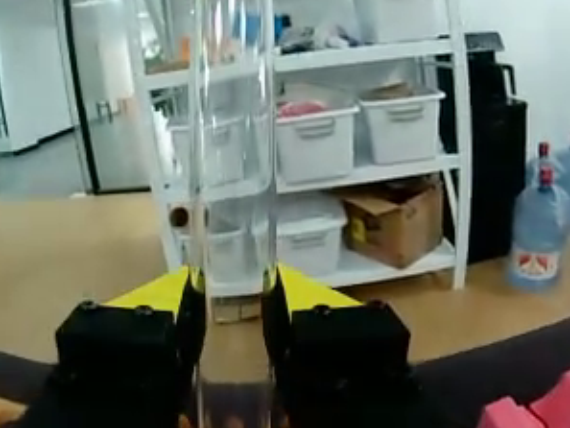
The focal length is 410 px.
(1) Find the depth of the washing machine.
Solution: no washing machine visible
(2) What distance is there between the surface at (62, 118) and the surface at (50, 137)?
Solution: 0.27 metres
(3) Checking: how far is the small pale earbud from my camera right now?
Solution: not in this picture
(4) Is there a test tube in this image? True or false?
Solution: true
